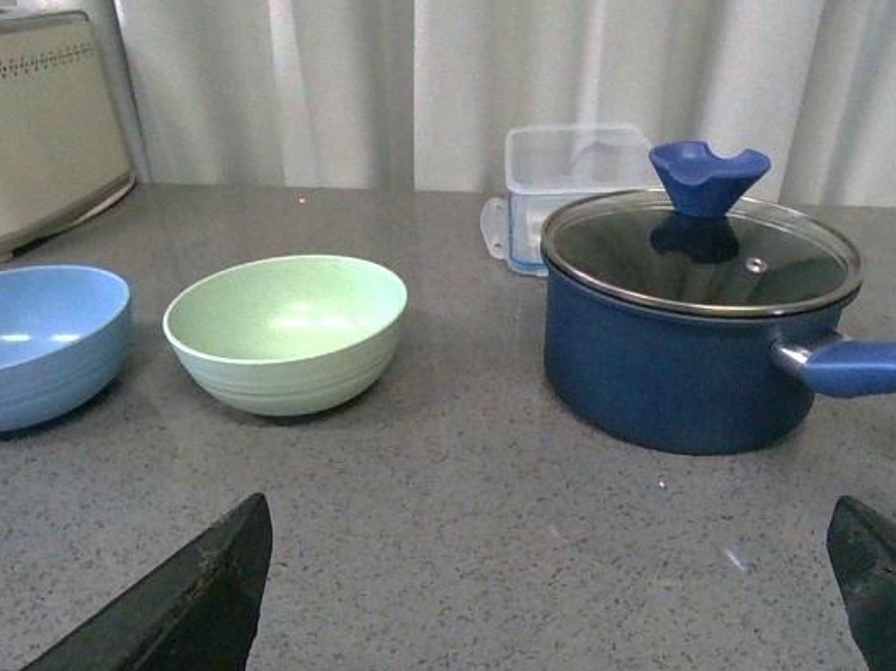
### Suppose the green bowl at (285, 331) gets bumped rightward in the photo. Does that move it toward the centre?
Yes.

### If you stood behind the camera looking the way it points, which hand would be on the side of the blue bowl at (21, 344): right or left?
Left.

